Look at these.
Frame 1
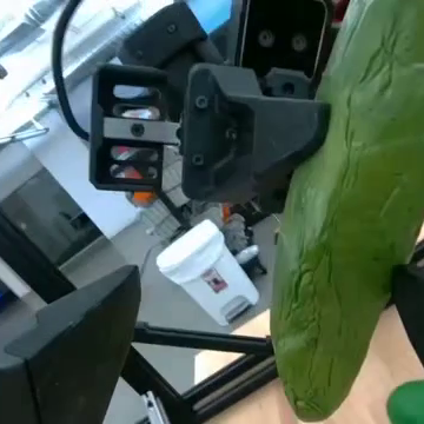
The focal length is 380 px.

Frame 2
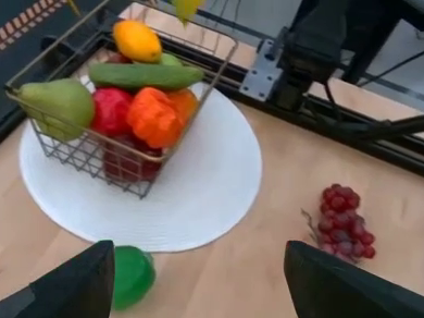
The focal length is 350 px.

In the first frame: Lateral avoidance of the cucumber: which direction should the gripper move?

Left

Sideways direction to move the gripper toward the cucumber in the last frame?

Left

